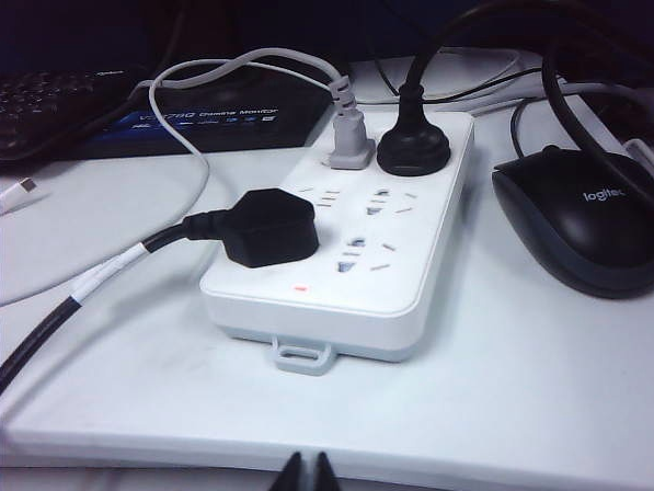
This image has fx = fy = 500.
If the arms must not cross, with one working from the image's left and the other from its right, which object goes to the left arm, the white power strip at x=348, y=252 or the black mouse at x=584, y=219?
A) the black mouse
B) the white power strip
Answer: B
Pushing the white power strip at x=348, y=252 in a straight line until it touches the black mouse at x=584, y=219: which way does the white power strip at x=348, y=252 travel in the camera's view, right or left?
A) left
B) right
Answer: B
